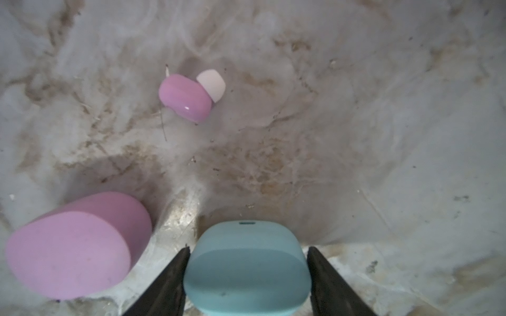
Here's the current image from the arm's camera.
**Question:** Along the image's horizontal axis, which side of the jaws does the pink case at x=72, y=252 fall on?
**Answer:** left

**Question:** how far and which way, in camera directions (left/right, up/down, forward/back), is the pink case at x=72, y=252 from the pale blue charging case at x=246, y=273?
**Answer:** 3.0 in to the left; 0.3 in up; 0.1 in forward

